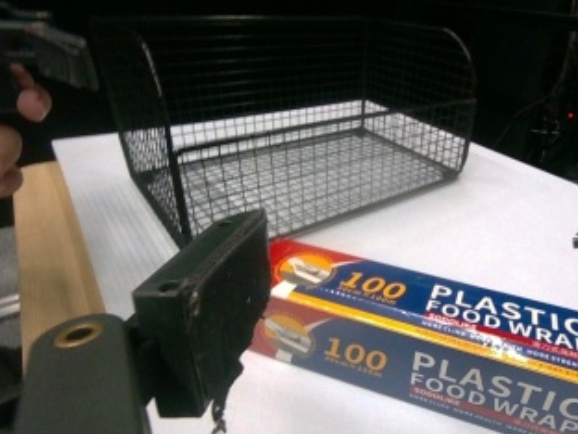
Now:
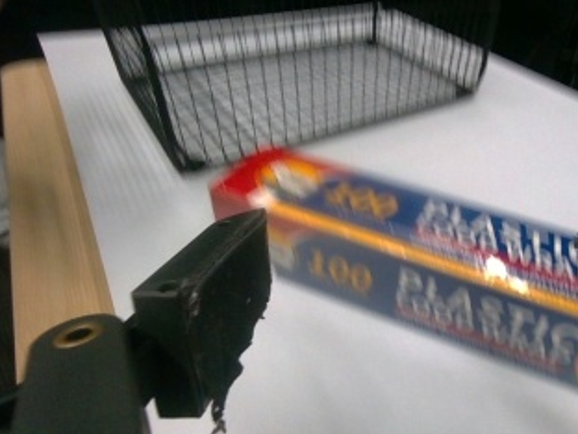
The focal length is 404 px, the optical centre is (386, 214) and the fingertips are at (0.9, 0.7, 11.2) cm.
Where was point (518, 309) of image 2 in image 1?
[526, 381]
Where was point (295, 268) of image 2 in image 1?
[311, 351]
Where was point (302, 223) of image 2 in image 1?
[318, 308]
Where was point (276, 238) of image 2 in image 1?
[294, 326]
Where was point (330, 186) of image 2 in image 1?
[343, 273]
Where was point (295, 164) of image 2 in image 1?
[308, 255]
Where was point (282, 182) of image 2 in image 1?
[298, 271]
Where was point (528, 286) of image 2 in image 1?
[533, 357]
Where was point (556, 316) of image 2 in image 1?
[561, 384]
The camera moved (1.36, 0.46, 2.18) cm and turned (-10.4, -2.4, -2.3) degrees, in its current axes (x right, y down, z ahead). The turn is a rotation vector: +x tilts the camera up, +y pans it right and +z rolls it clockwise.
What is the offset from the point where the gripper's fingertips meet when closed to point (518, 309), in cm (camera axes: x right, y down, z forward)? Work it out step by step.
Match in image 1: (526, 381)
Lens distortion: small, but the shift is too small to rely on once the turn is undone
Estimated depth ≈ 18.0 cm
Right of the camera = (x − centre x) × depth / focal length = (518 − 386) × 18.0 / 404 = 5.9 cm
Down from the camera = (y − centre y) × depth / focal length = (309 − 214) × 18.0 / 404 = 4.2 cm
From the fingertips = (right, down, depth) − fingertips = (5.9, 4.2, 18.0) − (0.9, 0.7, 11.2) = (5.0, 3.5, 6.8) cm
Between the fingers? no
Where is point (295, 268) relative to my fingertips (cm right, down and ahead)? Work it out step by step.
Match in image 1: (311, 351)
Lens distortion: small
Corrected for the turn = (311, 351) rotated by (10.4, 2.4, 2.3) degrees = (327, 270)
Parallax in x = 327 − 295 = 32 px
Pixels from centre = 327 − 386 = -59 px
Depth = (focal length × move right − pixels from centre × move ahead) / parallax = (404 × 1.36 − (-59) × 2.18) / 32 = (549.44 − (-128.62)) / 32 = 678.06 / 32 = 21.2 cm
Right of the camera = (x − centre x) × depth / focal length = (295 − 386) × 21.2 / 404 = -4.8 cm
Down from the camera = (y − centre y) × depth / focal length = (268 − 214) × 21.2 / 404 = 2.8 cm
From the fingertips = (right, down, depth) − fingertips = (-4.8, 2.8, 21.2) − (0.9, 0.7, 11.2) = (-5.7, 2.1, 10.0) cm
Between the fingers? no
